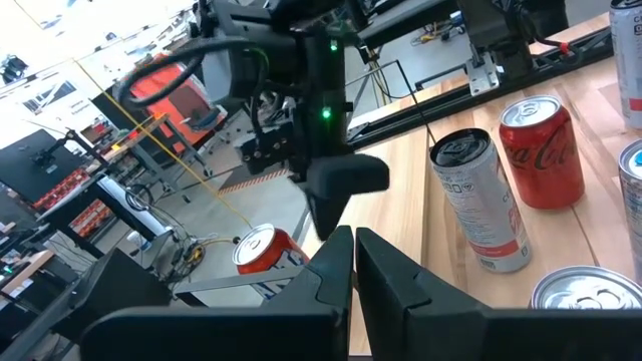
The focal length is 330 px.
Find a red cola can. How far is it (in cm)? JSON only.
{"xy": [536, 128], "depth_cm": 31.9}
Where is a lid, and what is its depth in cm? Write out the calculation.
Position in the image: (251, 249)
Opposite edges: (235, 263), (273, 225)
Size in the image = sqrt((273 - 235)^2 + (263 - 225)^2) = 54 px
Actual size: about 5.4 cm
Distance from the camera = focal length * actual size / size in the image = 330 * 5.4 / 54 = 33.0 cm
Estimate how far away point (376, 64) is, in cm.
118.1
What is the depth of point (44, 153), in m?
2.621
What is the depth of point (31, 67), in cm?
436.4
